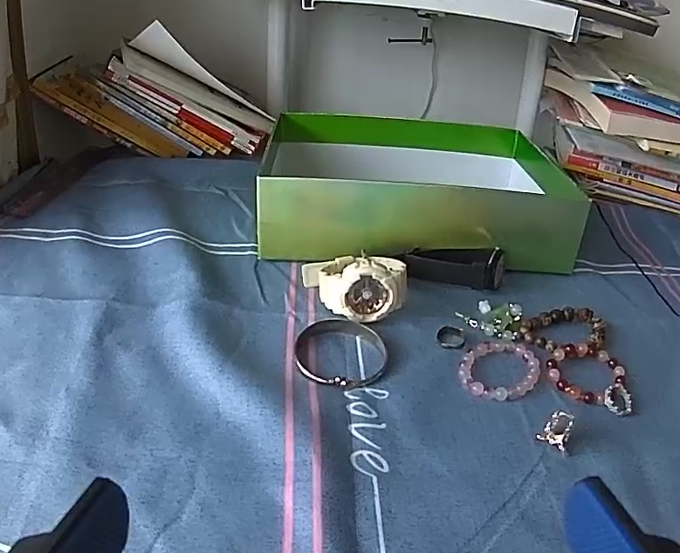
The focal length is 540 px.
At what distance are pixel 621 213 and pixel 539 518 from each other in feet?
1.46

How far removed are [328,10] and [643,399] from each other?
2.040ft

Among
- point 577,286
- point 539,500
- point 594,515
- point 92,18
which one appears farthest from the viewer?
point 92,18

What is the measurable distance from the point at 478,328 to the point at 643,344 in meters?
0.14

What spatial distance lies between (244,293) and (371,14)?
0.49 meters

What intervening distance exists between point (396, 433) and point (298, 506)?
0.237 ft

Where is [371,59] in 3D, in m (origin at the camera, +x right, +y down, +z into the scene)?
(0.044, -0.309, 0.721)

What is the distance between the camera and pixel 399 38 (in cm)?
66.6

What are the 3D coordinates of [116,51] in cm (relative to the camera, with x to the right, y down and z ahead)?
(-25.8, -26.7, 55.2)

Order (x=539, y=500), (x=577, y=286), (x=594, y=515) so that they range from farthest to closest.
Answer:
(x=577, y=286) → (x=539, y=500) → (x=594, y=515)

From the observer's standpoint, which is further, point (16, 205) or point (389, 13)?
point (389, 13)

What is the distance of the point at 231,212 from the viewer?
511mm

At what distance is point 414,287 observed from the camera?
1.351ft

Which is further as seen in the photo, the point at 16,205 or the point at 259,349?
the point at 16,205

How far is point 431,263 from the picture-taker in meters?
0.41

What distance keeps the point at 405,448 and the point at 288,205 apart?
8.29 inches

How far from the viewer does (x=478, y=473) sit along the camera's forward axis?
0.861 ft

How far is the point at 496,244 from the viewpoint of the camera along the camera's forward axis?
429mm

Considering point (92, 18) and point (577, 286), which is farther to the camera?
point (92, 18)

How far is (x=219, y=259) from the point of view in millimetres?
436

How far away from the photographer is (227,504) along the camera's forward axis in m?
0.24

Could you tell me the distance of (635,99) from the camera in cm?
50.8

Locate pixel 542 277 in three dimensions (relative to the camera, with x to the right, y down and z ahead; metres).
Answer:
(0.174, -0.002, 0.441)
